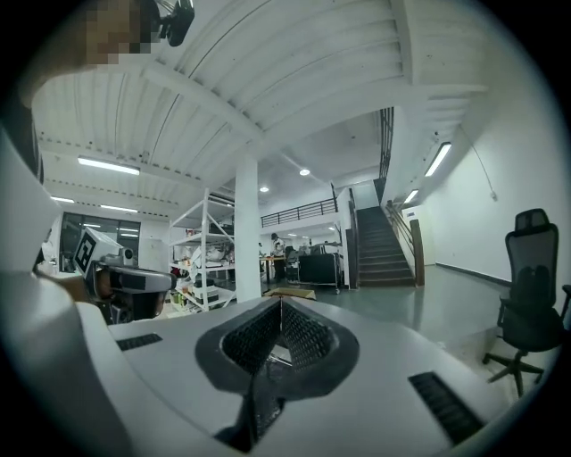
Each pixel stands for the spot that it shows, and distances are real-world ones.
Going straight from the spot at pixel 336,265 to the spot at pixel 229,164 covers 9.1 feet.
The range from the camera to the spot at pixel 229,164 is 7.0 feet.
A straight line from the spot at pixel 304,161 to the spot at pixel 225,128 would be 17.7 feet long.
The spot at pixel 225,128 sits 5.1 feet from the camera.
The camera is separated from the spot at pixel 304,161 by 20.4 feet.
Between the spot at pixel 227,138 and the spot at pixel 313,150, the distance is 16.2 feet.
